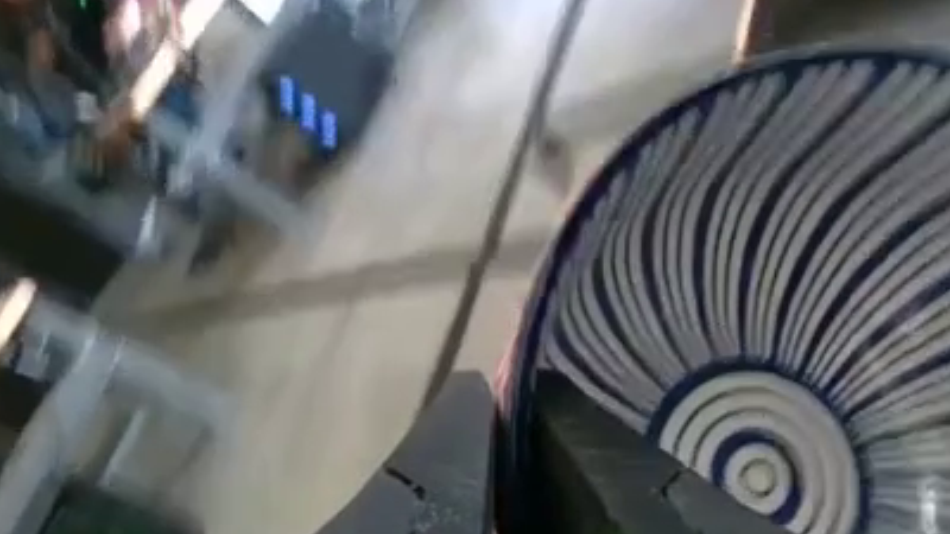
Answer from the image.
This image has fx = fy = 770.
Operator: Looking at the gripper, is the patterned bowl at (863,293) off to its left or its right?
Robot: Hmm, right.
Operator: Find the distance between the patterned bowl and the camera. (in cm)
Robot: The camera is 14.7 cm from the patterned bowl.
